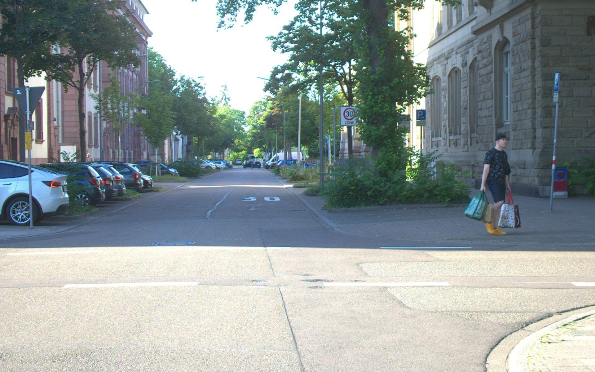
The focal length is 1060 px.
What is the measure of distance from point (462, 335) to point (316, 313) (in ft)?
5.67

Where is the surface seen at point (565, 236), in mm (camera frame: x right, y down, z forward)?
(5131, 1021, 20182)

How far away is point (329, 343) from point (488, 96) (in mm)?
31754

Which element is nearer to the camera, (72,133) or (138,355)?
(138,355)

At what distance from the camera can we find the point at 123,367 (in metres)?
7.75

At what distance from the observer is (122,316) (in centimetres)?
1015

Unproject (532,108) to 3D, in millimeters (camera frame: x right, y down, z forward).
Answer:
(7379, -2261, 33020)

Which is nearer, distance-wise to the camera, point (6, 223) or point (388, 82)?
point (6, 223)

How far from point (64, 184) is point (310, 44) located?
1784 cm

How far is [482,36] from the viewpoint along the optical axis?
43.7 m

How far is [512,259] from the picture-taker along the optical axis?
15611 millimetres

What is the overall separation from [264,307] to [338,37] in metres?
30.6

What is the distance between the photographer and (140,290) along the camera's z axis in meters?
12.2

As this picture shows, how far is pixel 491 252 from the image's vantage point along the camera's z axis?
17225mm

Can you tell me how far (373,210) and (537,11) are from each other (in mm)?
8414

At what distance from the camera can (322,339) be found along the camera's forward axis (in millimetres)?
8910

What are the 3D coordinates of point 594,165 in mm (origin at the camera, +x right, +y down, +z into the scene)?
(8814, -505, 31316)

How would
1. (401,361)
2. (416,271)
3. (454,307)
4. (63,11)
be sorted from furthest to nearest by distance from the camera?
(63,11), (416,271), (454,307), (401,361)

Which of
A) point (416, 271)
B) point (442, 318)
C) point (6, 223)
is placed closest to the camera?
point (442, 318)

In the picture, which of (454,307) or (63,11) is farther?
(63,11)

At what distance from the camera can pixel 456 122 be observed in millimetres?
49777

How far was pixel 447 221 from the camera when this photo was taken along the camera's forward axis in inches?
936

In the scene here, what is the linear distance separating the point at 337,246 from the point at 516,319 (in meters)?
7.98
